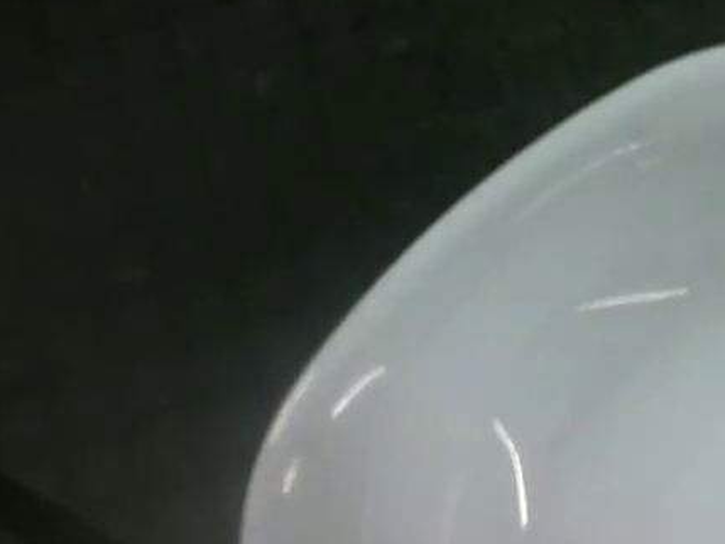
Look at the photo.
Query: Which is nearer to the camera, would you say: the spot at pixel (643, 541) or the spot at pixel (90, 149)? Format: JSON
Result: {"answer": "spot at pixel (643, 541)"}
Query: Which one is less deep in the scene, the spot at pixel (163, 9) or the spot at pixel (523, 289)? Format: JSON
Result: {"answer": "spot at pixel (523, 289)"}
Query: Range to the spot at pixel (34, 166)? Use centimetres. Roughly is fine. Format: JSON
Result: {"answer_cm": 26}
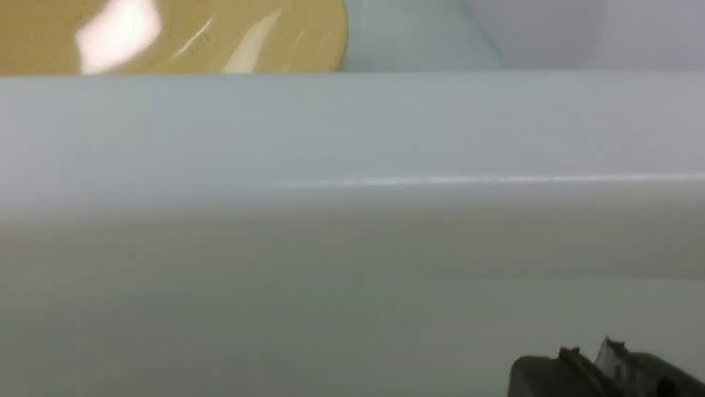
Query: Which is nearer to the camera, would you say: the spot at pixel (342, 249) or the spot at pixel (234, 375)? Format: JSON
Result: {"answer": "spot at pixel (342, 249)"}
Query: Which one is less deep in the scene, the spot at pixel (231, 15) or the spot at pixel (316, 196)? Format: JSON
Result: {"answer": "spot at pixel (316, 196)"}
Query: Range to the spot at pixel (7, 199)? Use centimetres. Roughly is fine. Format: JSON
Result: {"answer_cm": 12}
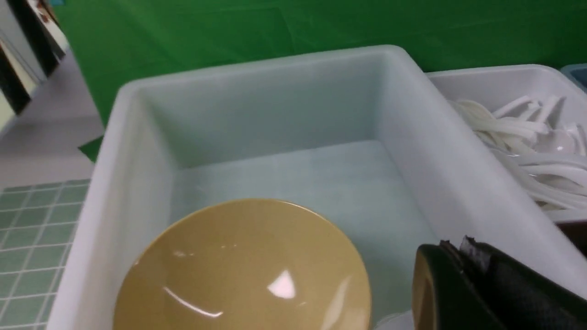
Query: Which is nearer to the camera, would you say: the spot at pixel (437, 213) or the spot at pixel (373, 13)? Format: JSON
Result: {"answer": "spot at pixel (437, 213)"}
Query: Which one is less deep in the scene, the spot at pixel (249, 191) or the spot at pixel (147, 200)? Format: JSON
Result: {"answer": "spot at pixel (147, 200)"}
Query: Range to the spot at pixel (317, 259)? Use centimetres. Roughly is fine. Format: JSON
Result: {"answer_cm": 42}
